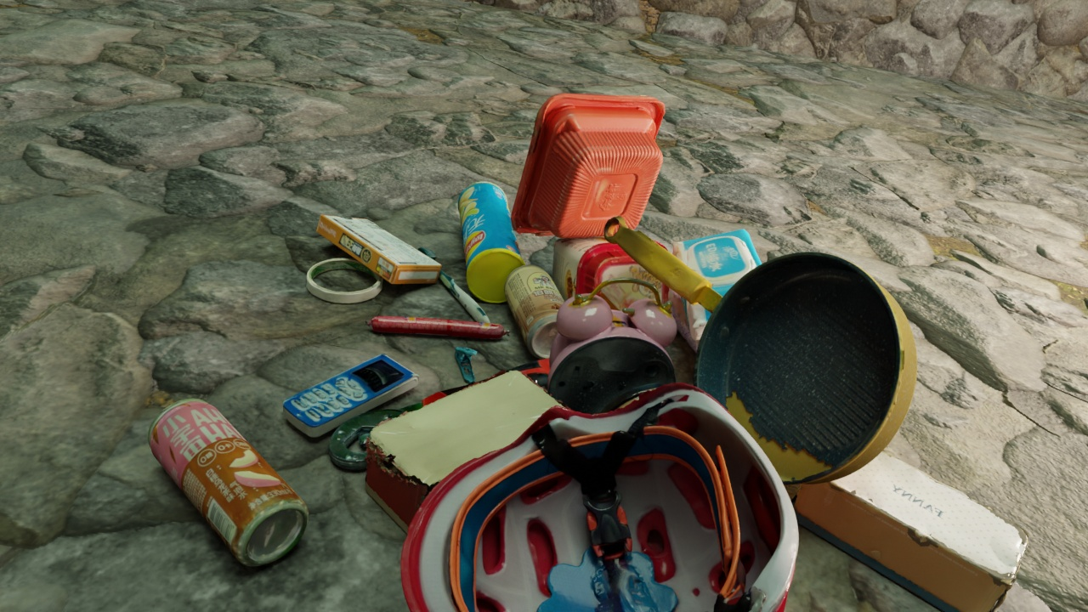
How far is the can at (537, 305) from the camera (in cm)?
86.2
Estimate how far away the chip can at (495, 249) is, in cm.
98.8
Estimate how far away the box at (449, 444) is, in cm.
65.2
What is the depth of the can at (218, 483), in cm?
58.8
